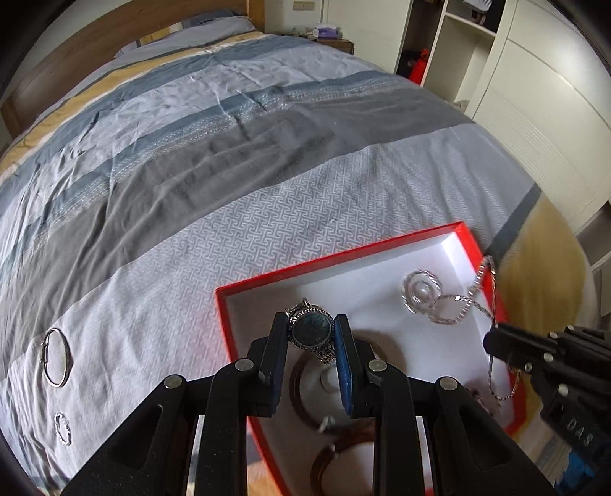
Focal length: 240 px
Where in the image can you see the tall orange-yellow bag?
no tall orange-yellow bag visible
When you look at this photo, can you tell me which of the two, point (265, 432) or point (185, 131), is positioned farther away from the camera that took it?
point (185, 131)
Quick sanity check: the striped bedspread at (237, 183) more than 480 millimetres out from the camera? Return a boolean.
false
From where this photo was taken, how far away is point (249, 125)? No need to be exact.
285 millimetres
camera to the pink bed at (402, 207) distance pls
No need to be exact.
not visible
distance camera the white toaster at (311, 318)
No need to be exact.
not visible
